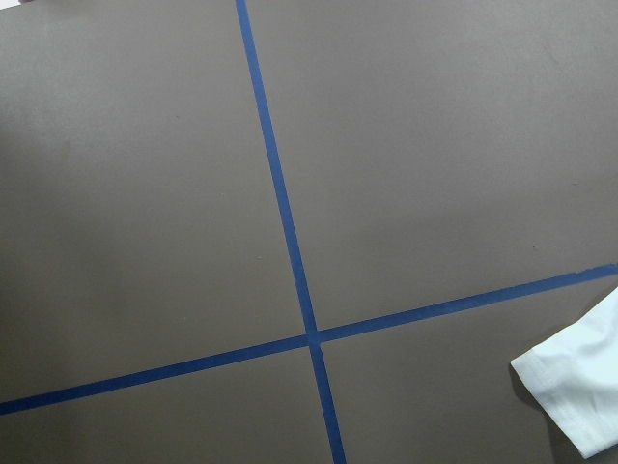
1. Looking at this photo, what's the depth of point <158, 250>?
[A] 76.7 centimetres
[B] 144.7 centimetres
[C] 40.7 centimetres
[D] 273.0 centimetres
C
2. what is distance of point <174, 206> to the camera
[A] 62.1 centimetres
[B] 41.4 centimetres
B
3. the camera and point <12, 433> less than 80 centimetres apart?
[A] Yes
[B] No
A
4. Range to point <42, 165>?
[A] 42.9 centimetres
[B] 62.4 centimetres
A
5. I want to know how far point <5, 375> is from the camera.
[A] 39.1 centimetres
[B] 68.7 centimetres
A
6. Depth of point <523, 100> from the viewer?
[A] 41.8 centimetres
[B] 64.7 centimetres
A
